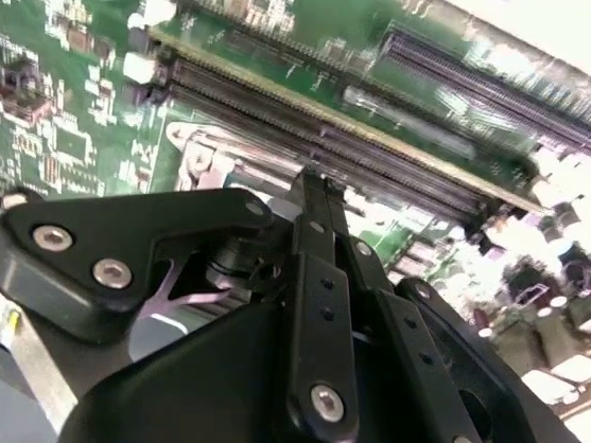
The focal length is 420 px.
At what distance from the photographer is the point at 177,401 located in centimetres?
5.9

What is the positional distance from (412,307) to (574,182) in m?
0.107

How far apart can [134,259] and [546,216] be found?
0.538 feet

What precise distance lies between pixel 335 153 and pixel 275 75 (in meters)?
0.052

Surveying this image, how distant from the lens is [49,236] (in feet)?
0.232

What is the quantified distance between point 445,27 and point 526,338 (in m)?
0.151

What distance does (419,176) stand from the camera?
16.7 centimetres

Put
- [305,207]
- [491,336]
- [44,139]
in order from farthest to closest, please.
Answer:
[491,336] > [44,139] > [305,207]

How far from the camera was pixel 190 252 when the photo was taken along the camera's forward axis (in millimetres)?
96

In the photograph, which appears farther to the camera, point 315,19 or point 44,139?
point 44,139

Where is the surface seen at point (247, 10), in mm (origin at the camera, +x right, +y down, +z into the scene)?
(-16, -71, 140)

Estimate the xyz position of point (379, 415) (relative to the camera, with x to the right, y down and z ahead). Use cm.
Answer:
(1.5, 3.4, 7.4)

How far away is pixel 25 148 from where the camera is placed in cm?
19.2

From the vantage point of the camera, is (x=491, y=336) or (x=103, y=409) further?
(x=491, y=336)

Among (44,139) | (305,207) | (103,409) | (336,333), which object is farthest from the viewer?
(44,139)

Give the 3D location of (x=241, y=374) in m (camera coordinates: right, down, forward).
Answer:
(-0.009, 0.025, 0.069)

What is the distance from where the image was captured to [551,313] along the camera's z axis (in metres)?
0.202

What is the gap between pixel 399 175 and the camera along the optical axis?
0.556 feet

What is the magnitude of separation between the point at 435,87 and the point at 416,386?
10.8 cm

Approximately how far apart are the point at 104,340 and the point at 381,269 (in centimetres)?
7.6

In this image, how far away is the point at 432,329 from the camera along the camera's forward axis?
109 millimetres

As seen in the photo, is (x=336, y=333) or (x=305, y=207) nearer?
(x=336, y=333)

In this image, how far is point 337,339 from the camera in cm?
7.7
